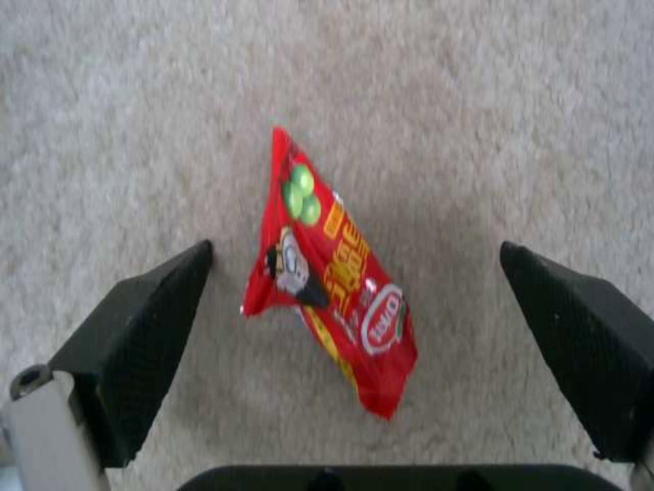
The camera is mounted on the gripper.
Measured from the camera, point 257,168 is 130 mm away.
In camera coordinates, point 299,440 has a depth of 129 mm.
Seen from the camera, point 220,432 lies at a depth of 127 mm.
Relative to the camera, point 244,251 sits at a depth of 129 mm.
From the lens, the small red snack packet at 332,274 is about 118 mm away.
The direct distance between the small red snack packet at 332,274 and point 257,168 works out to 43 mm.
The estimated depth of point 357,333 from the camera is 118 mm.
